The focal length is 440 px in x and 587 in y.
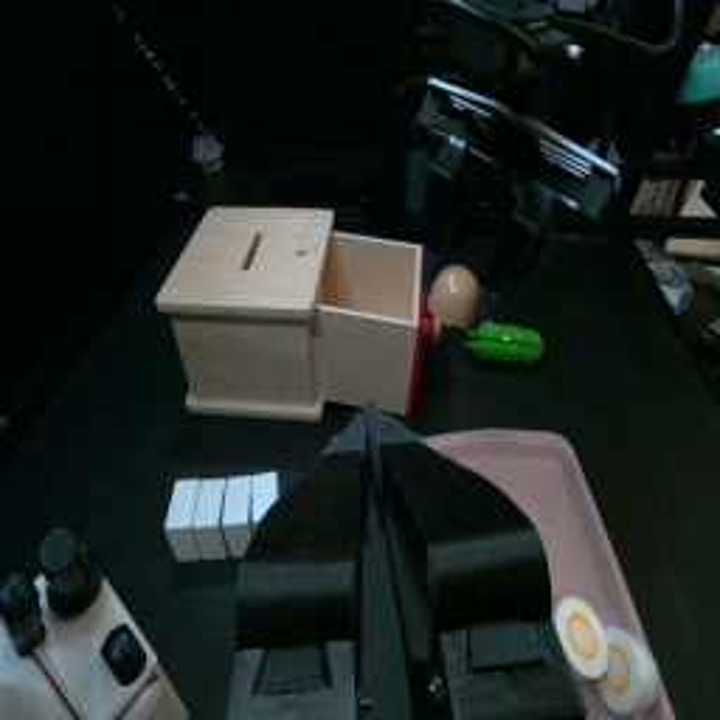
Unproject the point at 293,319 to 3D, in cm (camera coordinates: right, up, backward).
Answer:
(-6.5, 3.2, -42.7)

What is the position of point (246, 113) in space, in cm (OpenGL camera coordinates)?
(-22.8, 37.0, -86.8)

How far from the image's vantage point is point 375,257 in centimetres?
52.3

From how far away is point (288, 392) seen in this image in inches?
19.12

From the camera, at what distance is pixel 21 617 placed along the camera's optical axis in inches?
8.13

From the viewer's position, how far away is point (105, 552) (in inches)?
16.13

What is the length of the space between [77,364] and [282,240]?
1.042 ft

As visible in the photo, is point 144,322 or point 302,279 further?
point 144,322

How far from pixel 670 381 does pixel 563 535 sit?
0.807 ft

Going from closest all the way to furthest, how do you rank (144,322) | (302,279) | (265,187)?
(302,279) → (144,322) → (265,187)

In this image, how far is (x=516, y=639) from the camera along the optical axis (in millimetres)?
56

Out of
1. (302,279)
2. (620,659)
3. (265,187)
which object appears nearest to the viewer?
(620,659)

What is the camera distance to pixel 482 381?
0.533 meters

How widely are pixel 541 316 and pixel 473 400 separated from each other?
17.1 centimetres

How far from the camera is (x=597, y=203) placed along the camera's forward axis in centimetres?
22.2

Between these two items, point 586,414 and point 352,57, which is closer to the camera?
point 586,414

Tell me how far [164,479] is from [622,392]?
0.522 metres

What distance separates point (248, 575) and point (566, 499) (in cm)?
43.0

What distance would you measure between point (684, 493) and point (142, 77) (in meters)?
0.914

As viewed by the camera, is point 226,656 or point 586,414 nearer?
point 226,656

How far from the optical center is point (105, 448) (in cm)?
48.7

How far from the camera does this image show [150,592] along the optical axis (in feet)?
1.265

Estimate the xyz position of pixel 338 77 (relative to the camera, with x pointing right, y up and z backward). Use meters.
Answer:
(-0.041, 0.390, -0.798)
